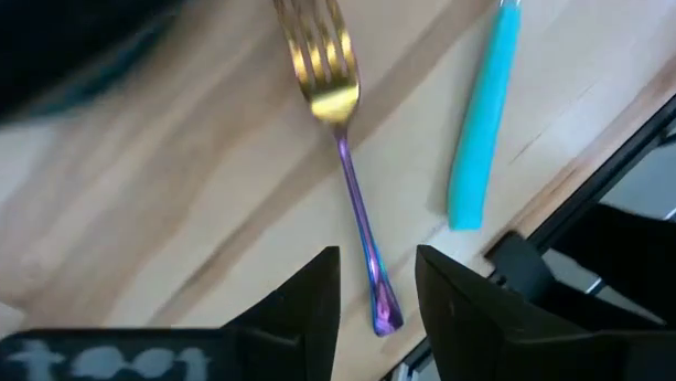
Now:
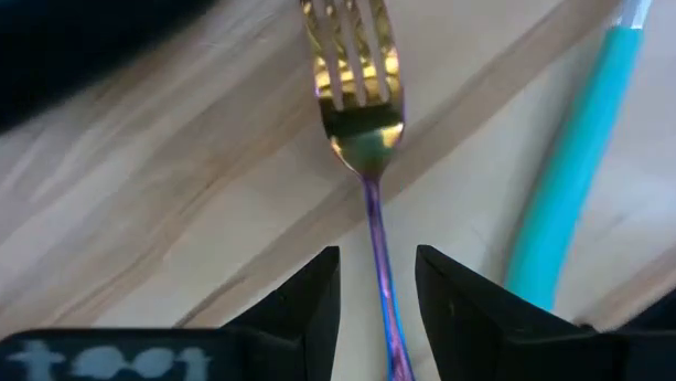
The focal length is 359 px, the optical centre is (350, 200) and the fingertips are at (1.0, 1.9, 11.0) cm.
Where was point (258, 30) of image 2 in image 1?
[244, 27]
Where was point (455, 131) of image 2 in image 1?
[398, 94]
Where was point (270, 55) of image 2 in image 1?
[256, 46]
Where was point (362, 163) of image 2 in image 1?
[332, 125]
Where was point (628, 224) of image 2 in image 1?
[531, 150]
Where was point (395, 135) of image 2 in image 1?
[354, 101]
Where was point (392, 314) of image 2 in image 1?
[371, 247]
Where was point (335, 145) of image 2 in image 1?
[312, 111]
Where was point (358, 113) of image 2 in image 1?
[326, 86]
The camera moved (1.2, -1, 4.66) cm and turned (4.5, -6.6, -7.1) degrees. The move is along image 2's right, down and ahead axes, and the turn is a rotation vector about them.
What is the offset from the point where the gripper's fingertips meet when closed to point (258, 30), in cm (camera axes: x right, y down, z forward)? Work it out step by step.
Match in image 1: (244, 27)
Lens distortion: small
Corrected for the turn = (244, 27) rotated by (-4.5, 6.6, 7.1) degrees = (309, 55)
Parallax in x = 309 - 258 = 51 px
Pixels from centre = 309 - 350 = -41 px
Depth = (focal length · move right - pixels from centre · move ahead) / parallax = (359 · 1.2 - (-41) · 4.66) / 51 = (430.8 - (-191.06)) / 51 = 621.86 / 51 = 12.2 cm
Right of the camera = (x - centre x) · depth / focal length = (258 - 350) · 12.2 / 359 = -3.1 cm
Down from the camera = (y - centre y) · depth / focal length = (30 - 200) · 12.2 / 359 = -5.8 cm
Offset = (right, down, depth) - fingertips = (-3.1, -5.8, 12.2) - (1.0, 1.9, 11.0) = (-4.1, -7.7, 1.2) cm
Would the fingertips close on that exact spot? no
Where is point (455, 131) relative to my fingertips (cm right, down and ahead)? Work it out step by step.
Match in image 1: (398, 94)
Lens distortion: small
Corrected for the turn = (398, 94) rotated by (-4.5, 6.6, 7.1) degrees = (451, 131)
Parallax in x = 451 - 455 = -4 px, too small to triangulate
Depth ≈ 14.5 cm
Right of the camera = (x - centre x) · depth / focal length = (455 - 350) · 14.5 / 359 = 4.2 cm
Down from the camera = (y - centre y) · depth / focal length = (131 - 200) · 14.5 / 359 = -2.8 cm
Offset = (right, down, depth) - fingertips = (4.2, -2.8, 14.5) - (1.0, 1.9, 11.0) = (3.2, -4.7, 3.5) cm
Would the fingertips close on that exact spot? no
